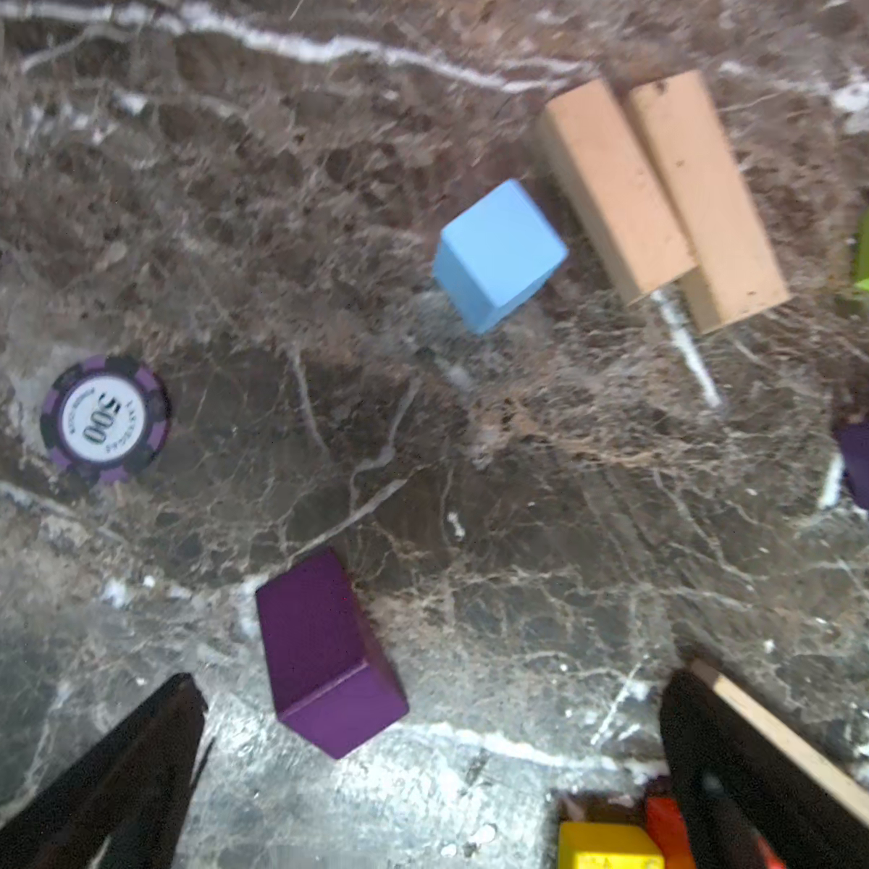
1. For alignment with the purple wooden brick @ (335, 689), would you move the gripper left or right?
Left.
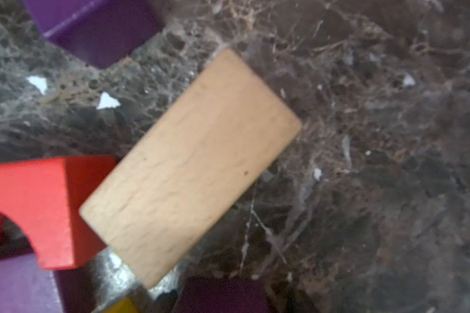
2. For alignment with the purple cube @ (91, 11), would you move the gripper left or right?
Left.
